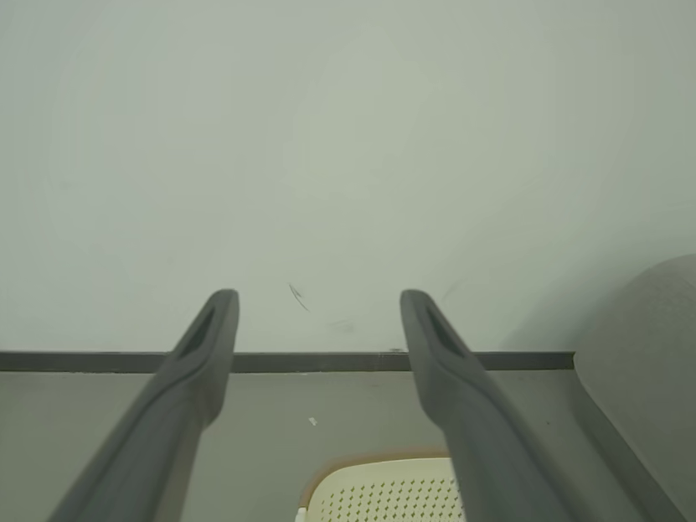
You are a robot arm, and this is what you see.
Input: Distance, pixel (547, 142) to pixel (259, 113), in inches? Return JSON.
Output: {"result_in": 15}
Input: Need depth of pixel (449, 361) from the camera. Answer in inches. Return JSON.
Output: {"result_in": 3}
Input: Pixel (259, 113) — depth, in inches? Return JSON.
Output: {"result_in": 20}
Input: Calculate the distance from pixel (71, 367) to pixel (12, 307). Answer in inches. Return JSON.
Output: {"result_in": 5}
